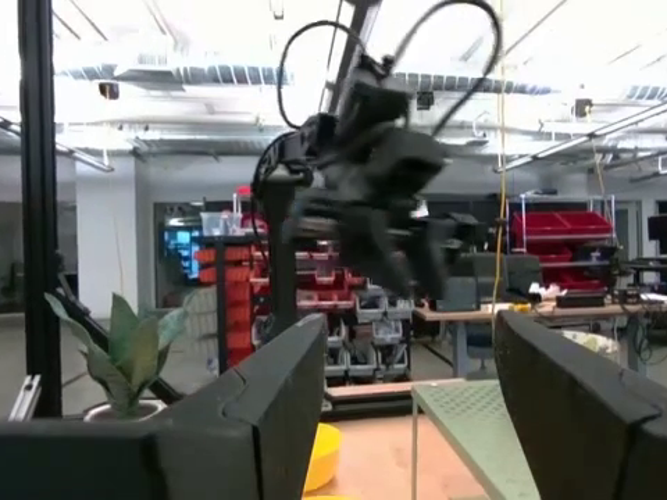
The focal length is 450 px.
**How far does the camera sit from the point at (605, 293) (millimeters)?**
Its depth is about 2548 millimeters.

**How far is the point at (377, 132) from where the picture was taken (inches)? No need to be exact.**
That's 16 inches.

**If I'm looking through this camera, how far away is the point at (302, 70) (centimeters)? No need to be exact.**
It's about 369 centimeters away.

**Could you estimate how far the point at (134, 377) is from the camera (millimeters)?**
It's 609 millimeters away.

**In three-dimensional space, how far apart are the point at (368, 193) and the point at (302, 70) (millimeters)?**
I get 3602 millimeters.

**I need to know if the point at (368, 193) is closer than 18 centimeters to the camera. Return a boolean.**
false

